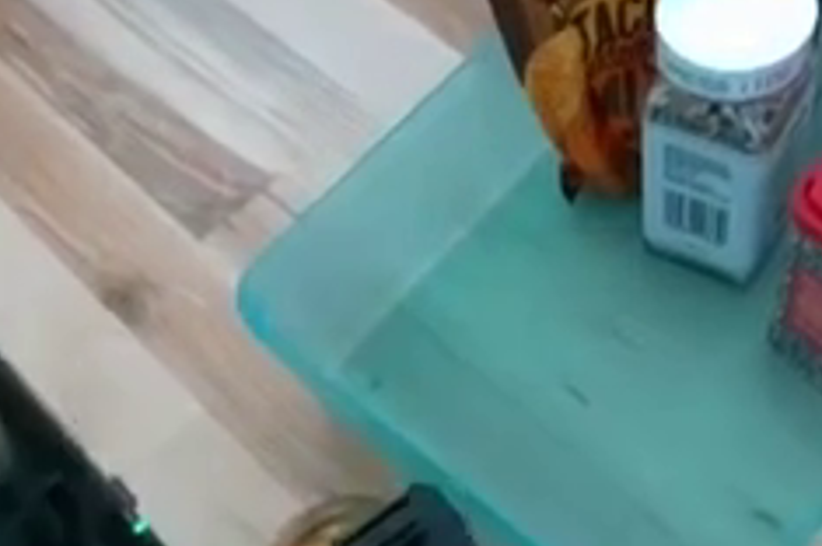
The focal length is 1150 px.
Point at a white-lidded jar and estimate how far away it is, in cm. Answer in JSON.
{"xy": [739, 5], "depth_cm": 31.5}
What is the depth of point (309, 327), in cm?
39.3
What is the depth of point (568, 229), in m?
0.425
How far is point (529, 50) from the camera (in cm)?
35.2
